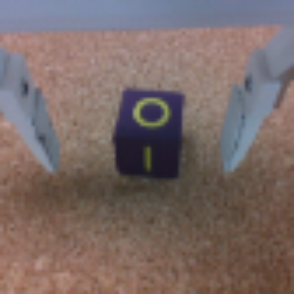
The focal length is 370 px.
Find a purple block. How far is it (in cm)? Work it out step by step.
Location: (148, 138)
Edge pixels: (144, 172), (151, 92)
Size in pixels = √((151 - 144)² + (172 - 92)²) = 80 px
Real size ≈ 4.4 cm
Distance = focal length × real size / size in pixels = 370 × 4.4 / 80 = 20.4 cm
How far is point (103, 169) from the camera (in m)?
0.21
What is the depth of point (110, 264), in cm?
17.8
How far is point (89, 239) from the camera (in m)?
0.19
